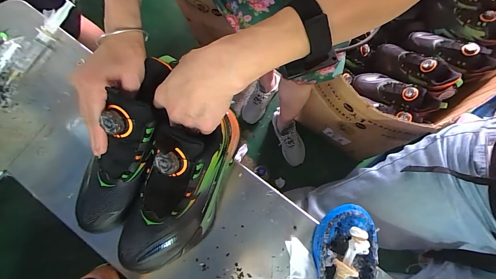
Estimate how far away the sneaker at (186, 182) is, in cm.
34.3
